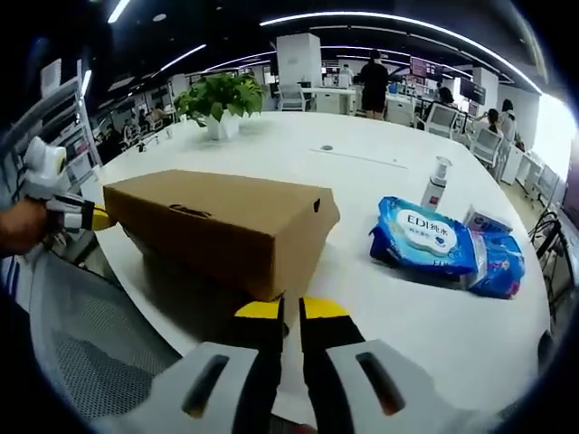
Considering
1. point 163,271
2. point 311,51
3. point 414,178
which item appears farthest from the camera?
point 311,51

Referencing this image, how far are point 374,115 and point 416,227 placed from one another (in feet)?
8.971

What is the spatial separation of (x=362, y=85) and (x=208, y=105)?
251.3 cm

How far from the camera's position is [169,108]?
181.02 inches

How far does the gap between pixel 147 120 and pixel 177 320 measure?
667.6cm

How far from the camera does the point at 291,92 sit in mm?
2913

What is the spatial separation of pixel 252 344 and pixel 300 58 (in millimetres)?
5957

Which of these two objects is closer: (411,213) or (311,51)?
(411,213)

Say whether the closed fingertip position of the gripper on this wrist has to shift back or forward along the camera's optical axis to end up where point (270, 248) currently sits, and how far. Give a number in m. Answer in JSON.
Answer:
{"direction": "back", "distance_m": 0.029}

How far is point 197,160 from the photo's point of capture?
0.585 meters

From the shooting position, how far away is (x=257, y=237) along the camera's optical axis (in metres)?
0.099

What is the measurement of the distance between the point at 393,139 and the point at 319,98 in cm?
266.5

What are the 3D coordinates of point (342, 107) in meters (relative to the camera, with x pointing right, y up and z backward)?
(0.888, 1.826, -2.809)

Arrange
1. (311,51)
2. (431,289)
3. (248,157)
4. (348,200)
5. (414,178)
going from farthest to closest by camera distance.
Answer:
(311,51)
(248,157)
(414,178)
(348,200)
(431,289)

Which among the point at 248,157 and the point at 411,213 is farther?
the point at 248,157

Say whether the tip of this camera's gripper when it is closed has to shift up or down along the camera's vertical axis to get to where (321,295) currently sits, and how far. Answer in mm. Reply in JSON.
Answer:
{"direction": "down", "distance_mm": 43}

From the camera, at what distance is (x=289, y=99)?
301.4cm

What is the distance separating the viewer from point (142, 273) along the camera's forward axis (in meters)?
0.240

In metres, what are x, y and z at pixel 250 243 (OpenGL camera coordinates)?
(-0.022, -0.016, -0.102)

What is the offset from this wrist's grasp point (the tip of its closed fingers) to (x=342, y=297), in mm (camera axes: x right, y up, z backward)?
(51, -45, -81)

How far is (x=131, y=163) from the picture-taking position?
2.461 feet

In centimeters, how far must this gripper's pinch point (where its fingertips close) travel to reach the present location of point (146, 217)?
15.1

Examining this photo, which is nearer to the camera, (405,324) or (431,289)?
(405,324)

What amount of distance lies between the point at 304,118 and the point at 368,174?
0.636 m

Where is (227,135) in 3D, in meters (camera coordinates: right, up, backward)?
(-0.268, 0.335, -0.733)

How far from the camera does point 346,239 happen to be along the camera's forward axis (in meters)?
0.280

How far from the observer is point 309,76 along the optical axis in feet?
14.194
